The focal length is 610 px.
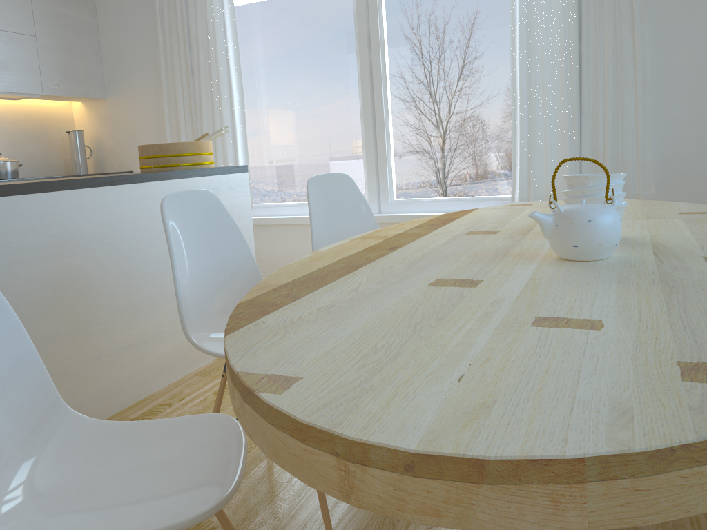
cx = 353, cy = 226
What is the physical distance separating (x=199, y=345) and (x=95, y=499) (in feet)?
2.14

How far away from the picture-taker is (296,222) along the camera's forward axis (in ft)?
14.4

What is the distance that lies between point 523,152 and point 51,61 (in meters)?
3.47

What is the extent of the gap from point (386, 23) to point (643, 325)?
3.59 m

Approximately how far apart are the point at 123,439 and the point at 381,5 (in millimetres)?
3490

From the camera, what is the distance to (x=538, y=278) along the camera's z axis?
44.1 inches

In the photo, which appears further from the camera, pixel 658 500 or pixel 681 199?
pixel 681 199

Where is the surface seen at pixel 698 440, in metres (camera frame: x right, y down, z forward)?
(0.28, 0.18, 0.50)

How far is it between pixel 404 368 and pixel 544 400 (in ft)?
0.56

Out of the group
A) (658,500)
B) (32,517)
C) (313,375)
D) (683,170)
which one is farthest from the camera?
(683,170)

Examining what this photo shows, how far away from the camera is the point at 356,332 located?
0.86 metres

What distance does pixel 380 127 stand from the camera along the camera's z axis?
4.15 meters

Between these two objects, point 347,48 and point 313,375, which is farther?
point 347,48

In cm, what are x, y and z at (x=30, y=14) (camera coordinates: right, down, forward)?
(-232, -152, 438)

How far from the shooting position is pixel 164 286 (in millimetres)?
2729

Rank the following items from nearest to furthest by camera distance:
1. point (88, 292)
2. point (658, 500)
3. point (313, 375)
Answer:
point (658, 500) → point (313, 375) → point (88, 292)

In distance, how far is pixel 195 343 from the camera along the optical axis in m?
1.63

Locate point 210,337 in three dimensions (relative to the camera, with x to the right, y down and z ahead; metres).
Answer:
(-0.40, 0.31, 1.72)

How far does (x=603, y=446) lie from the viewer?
19.6 inches

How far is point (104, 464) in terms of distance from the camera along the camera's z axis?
1.10m

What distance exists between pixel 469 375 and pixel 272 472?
4.72 ft

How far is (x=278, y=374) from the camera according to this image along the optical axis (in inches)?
28.2

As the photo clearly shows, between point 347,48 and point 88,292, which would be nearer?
point 88,292
